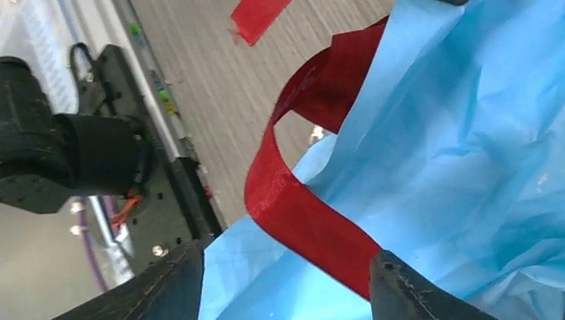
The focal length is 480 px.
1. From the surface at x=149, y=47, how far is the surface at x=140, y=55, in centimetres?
1.2 cm
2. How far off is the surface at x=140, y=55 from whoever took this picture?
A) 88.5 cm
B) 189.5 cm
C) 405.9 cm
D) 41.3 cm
D)
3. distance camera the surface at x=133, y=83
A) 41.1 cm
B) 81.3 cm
A)
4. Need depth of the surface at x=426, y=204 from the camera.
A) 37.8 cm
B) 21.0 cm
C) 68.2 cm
B)
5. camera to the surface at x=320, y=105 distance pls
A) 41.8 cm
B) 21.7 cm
B)
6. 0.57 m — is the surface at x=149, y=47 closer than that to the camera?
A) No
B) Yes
B)
